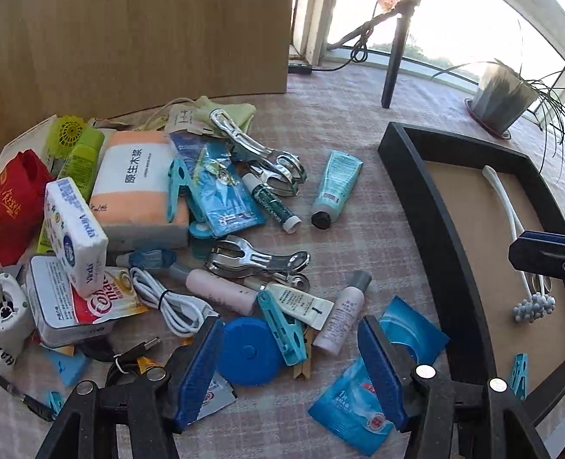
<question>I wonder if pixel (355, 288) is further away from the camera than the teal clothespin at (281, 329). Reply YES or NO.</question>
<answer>YES.</answer>
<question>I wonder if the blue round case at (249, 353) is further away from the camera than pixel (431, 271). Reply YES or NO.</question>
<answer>NO.</answer>
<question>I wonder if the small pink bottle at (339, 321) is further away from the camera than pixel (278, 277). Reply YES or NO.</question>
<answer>NO.</answer>
